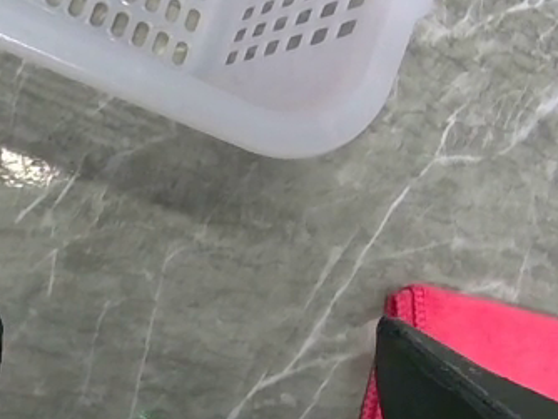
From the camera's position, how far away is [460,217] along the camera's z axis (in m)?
0.353

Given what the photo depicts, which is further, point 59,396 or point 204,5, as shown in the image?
point 204,5

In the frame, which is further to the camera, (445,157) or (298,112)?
(445,157)

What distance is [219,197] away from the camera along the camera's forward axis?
0.299 meters

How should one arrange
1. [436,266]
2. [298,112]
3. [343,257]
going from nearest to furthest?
[298,112] < [343,257] < [436,266]

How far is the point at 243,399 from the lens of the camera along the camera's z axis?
300mm

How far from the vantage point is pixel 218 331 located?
0.296 meters

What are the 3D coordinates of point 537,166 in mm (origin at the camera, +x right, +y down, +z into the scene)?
(141, -23, 376)

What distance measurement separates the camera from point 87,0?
274mm

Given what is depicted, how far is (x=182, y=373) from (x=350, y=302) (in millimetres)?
90

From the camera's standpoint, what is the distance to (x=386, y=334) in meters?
0.143

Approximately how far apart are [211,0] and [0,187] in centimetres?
12.4

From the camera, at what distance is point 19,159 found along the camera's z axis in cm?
26.3

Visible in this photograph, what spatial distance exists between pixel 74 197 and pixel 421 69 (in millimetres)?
187

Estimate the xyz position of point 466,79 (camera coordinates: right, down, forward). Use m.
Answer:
(0.097, -0.068, 0.358)

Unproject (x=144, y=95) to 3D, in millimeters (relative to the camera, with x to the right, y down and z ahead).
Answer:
(-37, -31, 180)

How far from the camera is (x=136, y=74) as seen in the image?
178mm

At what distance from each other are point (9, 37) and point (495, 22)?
27.8 cm

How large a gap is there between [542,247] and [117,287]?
23.6 centimetres

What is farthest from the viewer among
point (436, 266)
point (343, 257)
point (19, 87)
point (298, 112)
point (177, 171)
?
point (436, 266)

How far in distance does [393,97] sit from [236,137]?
16.7 cm

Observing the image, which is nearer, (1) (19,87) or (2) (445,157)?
(1) (19,87)

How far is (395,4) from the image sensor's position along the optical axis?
21.4cm
